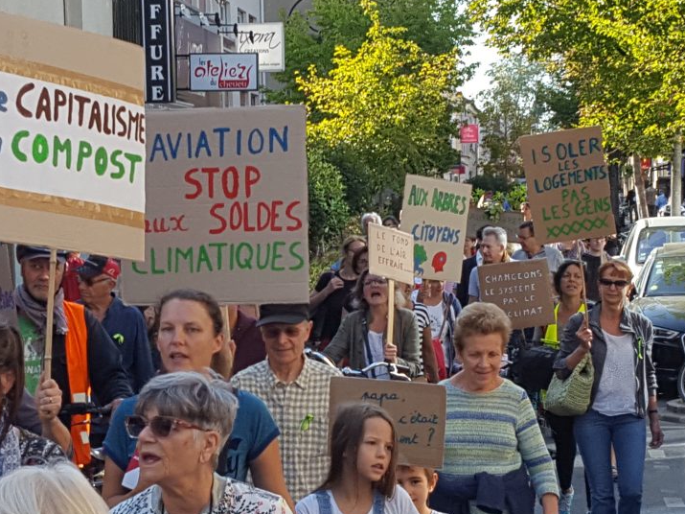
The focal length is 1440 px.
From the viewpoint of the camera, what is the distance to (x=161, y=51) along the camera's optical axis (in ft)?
71.8

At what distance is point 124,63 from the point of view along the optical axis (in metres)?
5.70

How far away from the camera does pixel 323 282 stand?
11883mm

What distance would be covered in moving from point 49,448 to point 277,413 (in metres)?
1.57

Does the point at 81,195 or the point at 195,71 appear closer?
the point at 81,195

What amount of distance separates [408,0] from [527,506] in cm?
3973

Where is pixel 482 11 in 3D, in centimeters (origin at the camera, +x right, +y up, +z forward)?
(265, 465, 2727)

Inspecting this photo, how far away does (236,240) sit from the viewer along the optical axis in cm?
647

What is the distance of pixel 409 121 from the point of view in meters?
31.3

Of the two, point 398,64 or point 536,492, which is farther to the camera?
point 398,64

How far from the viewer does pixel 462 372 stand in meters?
6.37

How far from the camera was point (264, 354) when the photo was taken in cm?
777

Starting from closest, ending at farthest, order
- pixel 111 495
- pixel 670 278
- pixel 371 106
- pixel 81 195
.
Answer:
pixel 111 495
pixel 81 195
pixel 670 278
pixel 371 106

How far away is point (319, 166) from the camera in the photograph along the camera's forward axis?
26.6m

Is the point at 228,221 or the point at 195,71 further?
the point at 195,71

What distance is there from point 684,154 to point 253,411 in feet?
169

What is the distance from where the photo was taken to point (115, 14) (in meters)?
22.4

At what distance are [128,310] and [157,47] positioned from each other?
581 inches

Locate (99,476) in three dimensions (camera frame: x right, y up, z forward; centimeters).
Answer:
(-114, -102, 673)

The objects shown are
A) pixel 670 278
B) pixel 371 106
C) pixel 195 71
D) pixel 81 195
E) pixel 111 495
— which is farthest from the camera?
pixel 371 106

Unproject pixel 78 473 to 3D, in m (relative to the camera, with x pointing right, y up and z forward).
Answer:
(-0.55, -0.45, 2.97)

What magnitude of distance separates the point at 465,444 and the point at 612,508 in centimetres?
262

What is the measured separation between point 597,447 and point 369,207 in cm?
2398
